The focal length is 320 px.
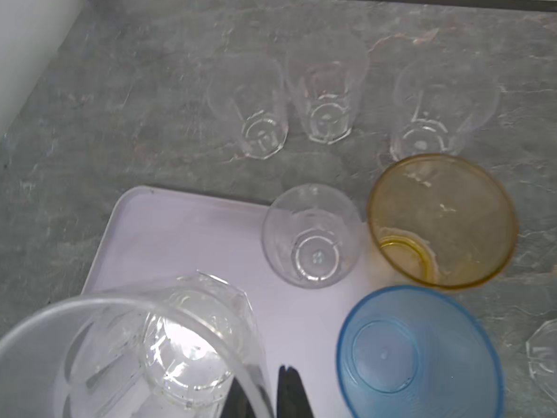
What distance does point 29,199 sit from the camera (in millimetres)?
448

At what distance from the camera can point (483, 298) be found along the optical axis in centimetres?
30.8

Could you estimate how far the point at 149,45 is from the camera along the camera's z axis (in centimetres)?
51.0

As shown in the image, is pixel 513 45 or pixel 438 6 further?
pixel 438 6

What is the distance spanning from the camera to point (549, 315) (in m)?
0.295

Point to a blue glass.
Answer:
(413, 375)

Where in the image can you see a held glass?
[115, 389]

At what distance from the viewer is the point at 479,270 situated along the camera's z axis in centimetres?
19.2

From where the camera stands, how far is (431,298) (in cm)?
18.2

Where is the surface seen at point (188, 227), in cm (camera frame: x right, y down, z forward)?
(-11.2, 2.1, 38.3)

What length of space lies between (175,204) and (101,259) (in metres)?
0.111

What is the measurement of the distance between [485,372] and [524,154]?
0.872ft

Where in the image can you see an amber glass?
(444, 222)

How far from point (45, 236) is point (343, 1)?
525 mm

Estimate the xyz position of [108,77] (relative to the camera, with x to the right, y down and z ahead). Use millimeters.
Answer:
(-279, -202, 502)

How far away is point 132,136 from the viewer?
453 millimetres

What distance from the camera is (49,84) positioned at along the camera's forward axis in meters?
0.523

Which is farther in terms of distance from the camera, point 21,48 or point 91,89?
point 21,48

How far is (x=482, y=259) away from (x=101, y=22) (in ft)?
2.182

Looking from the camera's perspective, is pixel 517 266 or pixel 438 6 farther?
pixel 438 6

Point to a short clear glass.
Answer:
(310, 237)
